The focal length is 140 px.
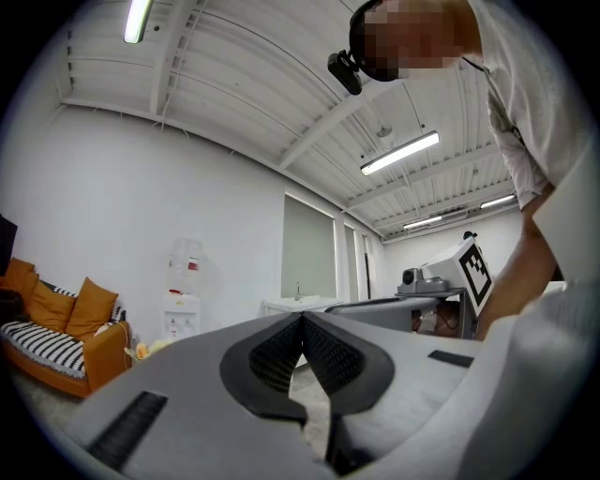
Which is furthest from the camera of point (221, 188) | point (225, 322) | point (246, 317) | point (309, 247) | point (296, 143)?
point (309, 247)

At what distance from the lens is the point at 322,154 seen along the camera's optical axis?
2069mm

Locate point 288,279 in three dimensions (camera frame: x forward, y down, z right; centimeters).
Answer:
(203.9, 58.5, -17.8)

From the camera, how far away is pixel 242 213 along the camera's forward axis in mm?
1730

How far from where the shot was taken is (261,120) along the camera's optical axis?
151.1 centimetres

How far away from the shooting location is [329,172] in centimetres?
245.9

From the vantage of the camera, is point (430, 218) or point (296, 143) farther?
point (430, 218)

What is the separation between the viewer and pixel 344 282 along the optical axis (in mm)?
2887

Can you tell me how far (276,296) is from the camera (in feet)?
5.841

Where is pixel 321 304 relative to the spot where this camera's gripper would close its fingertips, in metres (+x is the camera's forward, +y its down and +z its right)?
(1.449, 0.695, 0.235)

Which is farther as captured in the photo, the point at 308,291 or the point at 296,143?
the point at 308,291

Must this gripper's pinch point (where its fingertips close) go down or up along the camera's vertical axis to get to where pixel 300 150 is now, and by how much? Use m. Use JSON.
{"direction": "up", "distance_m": 1.318}

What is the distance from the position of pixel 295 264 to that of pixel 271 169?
5.469 feet

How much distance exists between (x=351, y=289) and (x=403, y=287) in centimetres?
346.4

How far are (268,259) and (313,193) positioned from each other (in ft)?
5.866

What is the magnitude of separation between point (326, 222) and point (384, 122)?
7.191ft

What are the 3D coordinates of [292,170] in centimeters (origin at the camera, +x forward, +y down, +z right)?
(227.4, -120.7, -12.6)

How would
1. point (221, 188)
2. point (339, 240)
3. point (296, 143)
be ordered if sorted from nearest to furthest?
point (221, 188)
point (296, 143)
point (339, 240)

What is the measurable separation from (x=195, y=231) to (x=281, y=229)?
1.166 metres

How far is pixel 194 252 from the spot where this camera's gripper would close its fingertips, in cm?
132.6

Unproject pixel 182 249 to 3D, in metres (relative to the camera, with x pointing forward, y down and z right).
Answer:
(0.983, 0.080, -0.989)

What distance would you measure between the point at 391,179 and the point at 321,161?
5.112 ft

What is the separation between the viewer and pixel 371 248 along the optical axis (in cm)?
432.0

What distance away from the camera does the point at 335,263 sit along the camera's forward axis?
298.7cm

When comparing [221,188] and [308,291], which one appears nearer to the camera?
[221,188]

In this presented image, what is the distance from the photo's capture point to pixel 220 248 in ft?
4.768

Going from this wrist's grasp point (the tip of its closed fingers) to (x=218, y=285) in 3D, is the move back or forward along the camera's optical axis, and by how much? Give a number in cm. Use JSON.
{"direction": "forward", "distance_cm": 123.4}
